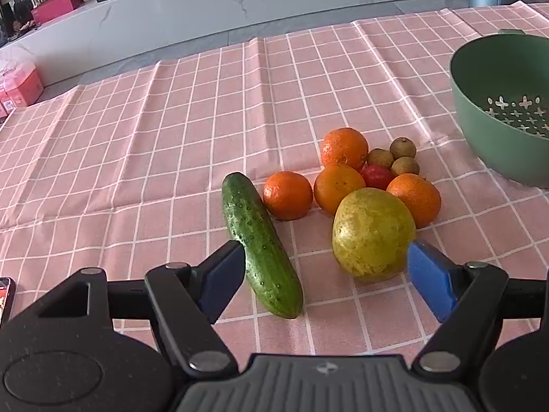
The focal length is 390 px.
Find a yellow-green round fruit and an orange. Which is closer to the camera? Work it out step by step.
Yellow-green round fruit: pixel (372, 223), depth ≈ 25.9 cm
Orange: pixel (413, 190), depth ≈ 30.1 cm
Comparison: 25.9 < 30.1
Answer: yellow-green round fruit
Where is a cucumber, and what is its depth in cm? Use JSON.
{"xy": [270, 275], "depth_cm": 26.4}
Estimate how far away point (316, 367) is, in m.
0.060
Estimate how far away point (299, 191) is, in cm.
32.5
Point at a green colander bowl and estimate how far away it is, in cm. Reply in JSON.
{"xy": [545, 113], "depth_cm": 41.0}
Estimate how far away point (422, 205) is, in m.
0.299
